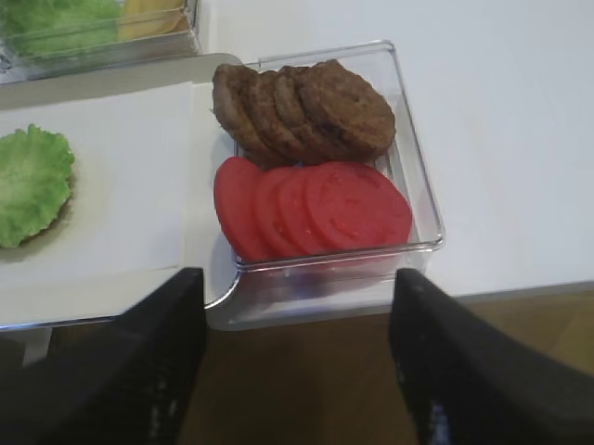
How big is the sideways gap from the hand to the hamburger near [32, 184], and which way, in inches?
Left 8.5 in

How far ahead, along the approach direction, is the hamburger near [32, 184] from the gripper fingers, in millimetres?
251 mm

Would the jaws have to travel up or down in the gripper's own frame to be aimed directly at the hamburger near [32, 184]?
Down

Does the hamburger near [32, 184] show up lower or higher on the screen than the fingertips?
Higher

